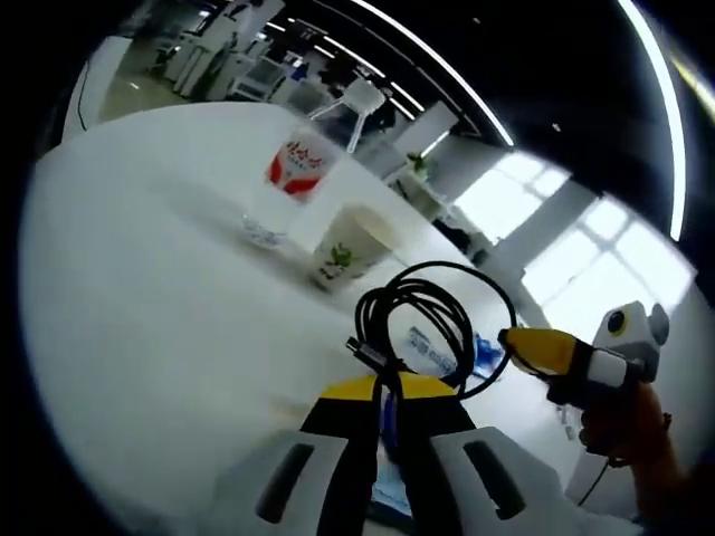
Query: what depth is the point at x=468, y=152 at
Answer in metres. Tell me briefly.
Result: Approximately 4.74 m.
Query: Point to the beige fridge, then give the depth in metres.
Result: I can't find the beige fridge in this picture.
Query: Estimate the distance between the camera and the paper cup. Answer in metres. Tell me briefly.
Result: Estimated at 0.21 m.
